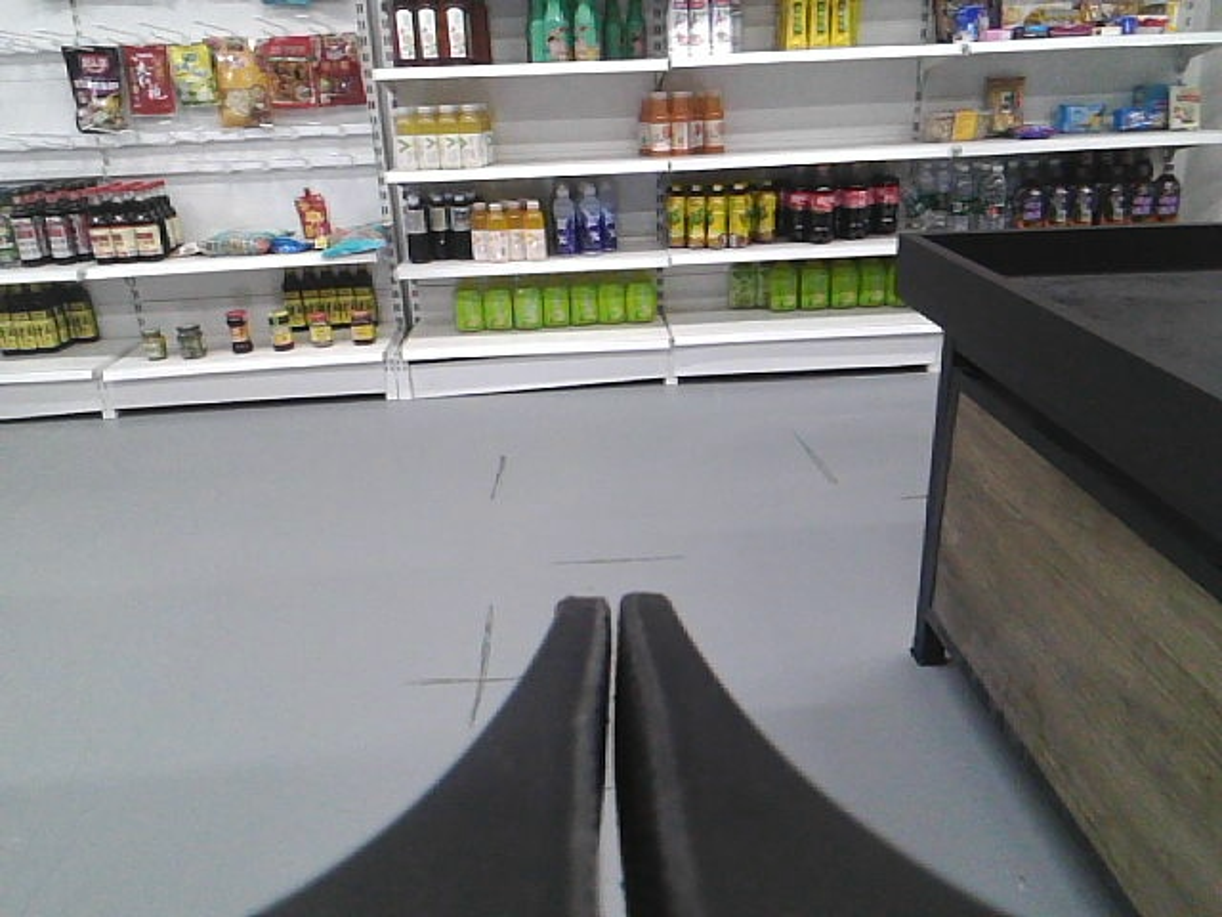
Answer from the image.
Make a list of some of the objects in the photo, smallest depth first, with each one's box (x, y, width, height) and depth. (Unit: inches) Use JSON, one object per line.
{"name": "black wooden counter", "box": [899, 225, 323, 692], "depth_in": 45.0}
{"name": "snack bag", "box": [61, 46, 67, 88], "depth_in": 116.4}
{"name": "snack bag", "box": [168, 42, 50, 65], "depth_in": 117.7}
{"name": "snack bag", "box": [120, 46, 56, 71], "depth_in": 118.1}
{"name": "snack bag", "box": [258, 36, 61, 73], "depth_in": 118.9}
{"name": "snack bag", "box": [208, 36, 63, 92], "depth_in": 119.1}
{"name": "small glass jar", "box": [176, 323, 30, 36], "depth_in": 119.5}
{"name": "small glass jar", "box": [225, 309, 29, 44], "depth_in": 120.3}
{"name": "snack bag", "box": [317, 32, 50, 75], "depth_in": 120.4}
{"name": "white store shelf", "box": [666, 308, 275, 70], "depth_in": 120.5}
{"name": "small glass jar", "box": [141, 327, 27, 34], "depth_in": 121.1}
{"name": "small glass jar", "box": [267, 309, 27, 43], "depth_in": 121.2}
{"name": "small glass jar", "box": [309, 311, 25, 37], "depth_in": 122.3}
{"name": "small glass jar", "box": [351, 309, 25, 37], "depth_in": 123.2}
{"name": "green bottle", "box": [569, 283, 31, 44], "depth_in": 125.7}
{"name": "green bottle", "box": [598, 281, 28, 44], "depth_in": 126.3}
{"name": "green bottle", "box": [831, 260, 28, 48], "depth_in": 127.0}
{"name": "green bottle", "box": [768, 262, 30, 49], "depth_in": 127.1}
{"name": "green bottle", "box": [800, 262, 31, 47], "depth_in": 127.1}

